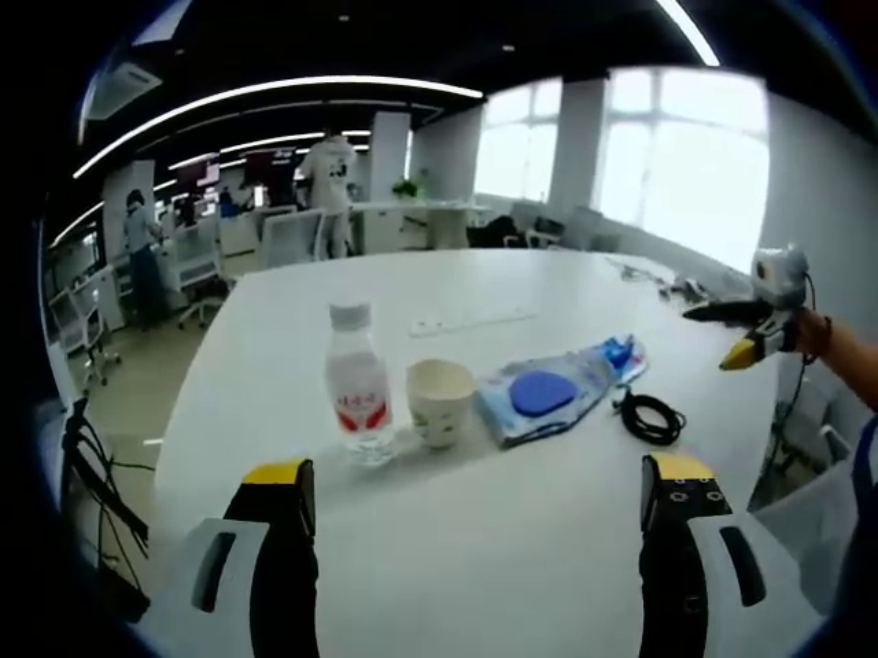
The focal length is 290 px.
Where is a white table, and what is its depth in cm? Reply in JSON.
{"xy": [453, 549], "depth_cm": 20.6}
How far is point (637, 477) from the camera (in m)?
0.276
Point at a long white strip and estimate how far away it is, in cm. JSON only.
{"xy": [471, 322], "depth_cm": 58.6}
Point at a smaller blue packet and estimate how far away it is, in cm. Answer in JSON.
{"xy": [620, 357], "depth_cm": 47.7}
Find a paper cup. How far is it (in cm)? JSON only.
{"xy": [441, 400], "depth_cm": 26.8}
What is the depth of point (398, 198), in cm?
340.1
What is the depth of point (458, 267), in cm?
92.4
